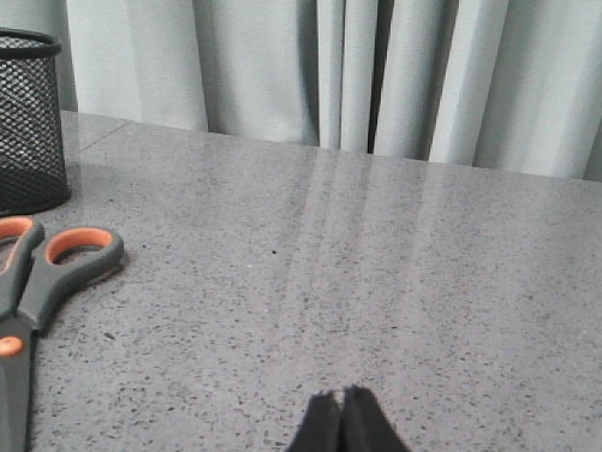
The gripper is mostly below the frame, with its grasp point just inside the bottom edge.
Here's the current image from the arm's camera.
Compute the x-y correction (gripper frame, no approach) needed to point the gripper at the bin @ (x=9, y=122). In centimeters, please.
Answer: Left by 19.4 cm / up by 3.3 cm.
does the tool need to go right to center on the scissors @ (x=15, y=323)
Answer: Nope.
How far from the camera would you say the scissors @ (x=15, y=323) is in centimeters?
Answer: Roughly 25.0 cm.
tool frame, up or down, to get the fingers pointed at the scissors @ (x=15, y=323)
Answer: Down.
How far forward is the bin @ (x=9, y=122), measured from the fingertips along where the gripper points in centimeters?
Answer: Roughly 26.4 cm.
